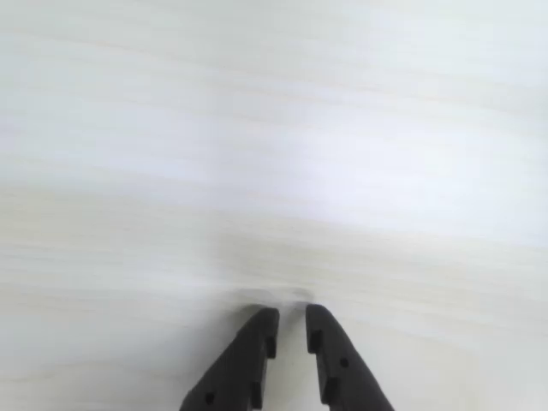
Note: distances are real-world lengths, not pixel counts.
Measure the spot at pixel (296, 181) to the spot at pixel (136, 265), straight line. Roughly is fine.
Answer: 7 centimeters.
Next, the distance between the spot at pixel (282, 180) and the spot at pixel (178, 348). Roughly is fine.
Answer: 8 centimeters.
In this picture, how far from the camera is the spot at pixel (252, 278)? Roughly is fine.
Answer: 12 centimeters.
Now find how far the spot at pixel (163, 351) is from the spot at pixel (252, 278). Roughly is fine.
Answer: 4 centimeters.
